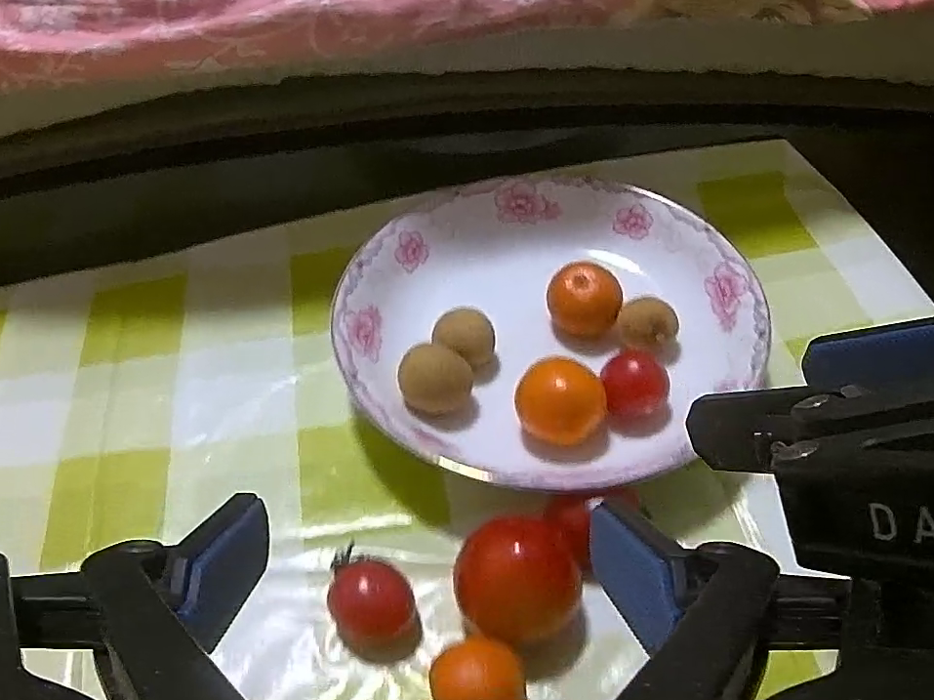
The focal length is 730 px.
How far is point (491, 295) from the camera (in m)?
0.336
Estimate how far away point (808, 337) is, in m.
0.311
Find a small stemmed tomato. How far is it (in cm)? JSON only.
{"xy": [371, 597], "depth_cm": 22.2}
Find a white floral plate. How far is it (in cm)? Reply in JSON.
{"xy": [730, 290], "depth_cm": 29.8}
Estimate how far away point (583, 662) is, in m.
0.219
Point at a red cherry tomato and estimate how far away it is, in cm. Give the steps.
Position in the image: (634, 383)
Opposite edges: (628, 350), (643, 416)
Size in the image = √((643 − 628)² + (416 − 350)²) = 68 px
Real size ≈ 2.6 cm
Depth = focal length × real size / size in the image = 730 × 2.6 / 68 = 27.9 cm
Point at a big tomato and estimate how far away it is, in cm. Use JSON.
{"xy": [517, 578], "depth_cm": 20.9}
